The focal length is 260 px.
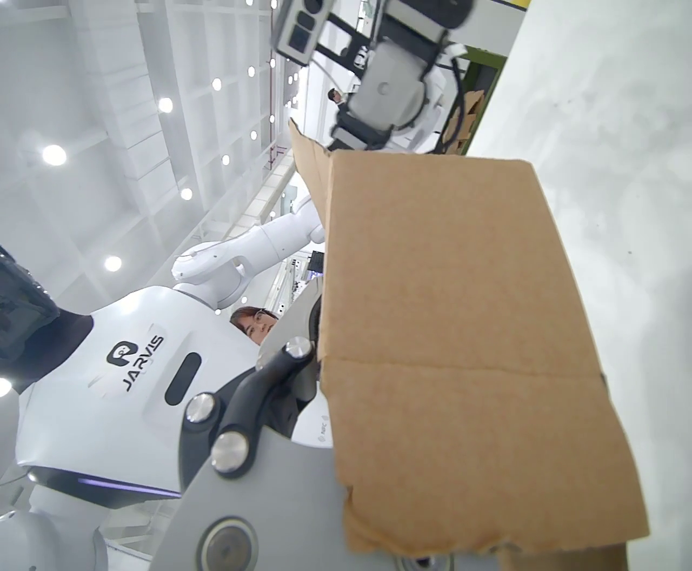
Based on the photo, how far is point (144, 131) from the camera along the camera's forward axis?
13.466ft

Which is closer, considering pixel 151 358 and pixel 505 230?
pixel 505 230

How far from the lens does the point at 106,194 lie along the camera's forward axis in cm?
393.2

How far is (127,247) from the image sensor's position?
4286mm

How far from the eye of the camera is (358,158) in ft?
0.31

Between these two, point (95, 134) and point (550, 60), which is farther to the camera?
point (95, 134)

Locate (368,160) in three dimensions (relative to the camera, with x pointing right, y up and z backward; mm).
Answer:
(12, 42, -94)

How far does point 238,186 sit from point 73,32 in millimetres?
3812

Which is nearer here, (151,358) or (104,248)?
(151,358)

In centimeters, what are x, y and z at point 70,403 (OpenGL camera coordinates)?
(-30.4, -15.0, -27.2)

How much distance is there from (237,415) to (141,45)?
19.245 feet

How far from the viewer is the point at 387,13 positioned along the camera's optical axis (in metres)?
0.15

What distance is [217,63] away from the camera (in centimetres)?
487.7

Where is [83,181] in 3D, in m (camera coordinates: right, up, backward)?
(-3.711, 1.345, -3.586)

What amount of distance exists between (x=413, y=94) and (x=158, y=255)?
5795 mm

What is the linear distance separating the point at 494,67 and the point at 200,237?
6167 millimetres

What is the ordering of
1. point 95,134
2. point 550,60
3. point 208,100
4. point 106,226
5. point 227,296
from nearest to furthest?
point 550,60
point 227,296
point 95,134
point 106,226
point 208,100

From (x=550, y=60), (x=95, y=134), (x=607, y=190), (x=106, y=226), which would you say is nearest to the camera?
(x=607, y=190)

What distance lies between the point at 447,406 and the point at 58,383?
1.452ft

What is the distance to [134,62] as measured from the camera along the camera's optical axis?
3.65 meters

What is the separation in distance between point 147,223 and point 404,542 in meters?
5.69

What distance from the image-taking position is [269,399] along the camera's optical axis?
0.225 ft

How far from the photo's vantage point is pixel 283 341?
88 mm
